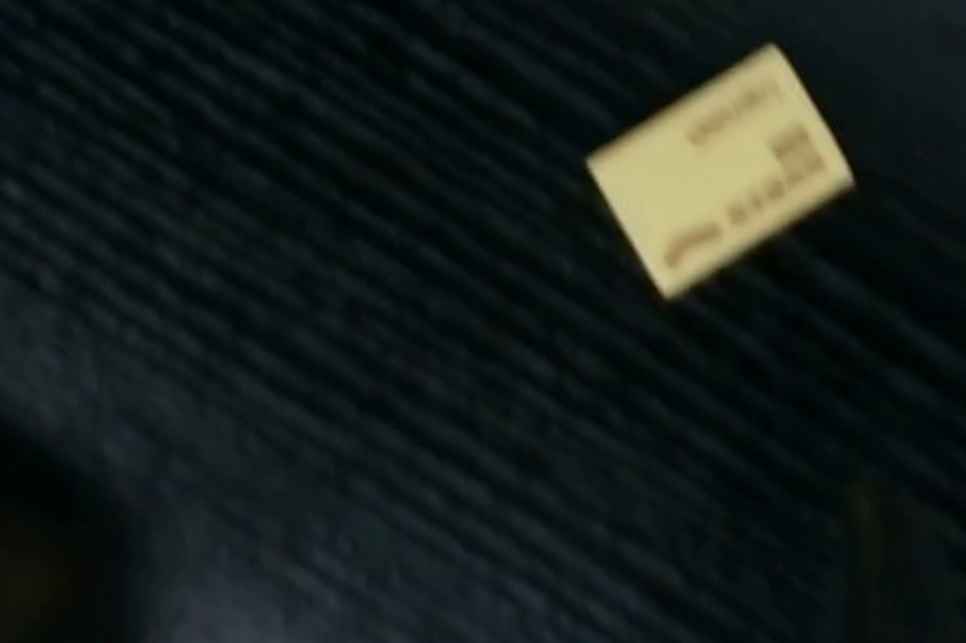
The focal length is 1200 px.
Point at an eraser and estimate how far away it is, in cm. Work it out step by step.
Pixel: (720, 167)
Endpoints: (623, 232), (816, 111)
Size in the image = √((816 − 623)² + (232 − 111)²) = 228 px
Physical size ≈ 3.5 cm
Distance from the camera = focal length × physical size / size in the image = 1200 × 3.5 / 228 = 18.4 cm
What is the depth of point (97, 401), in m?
0.180
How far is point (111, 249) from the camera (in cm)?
17.9
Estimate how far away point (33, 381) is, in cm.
18.0
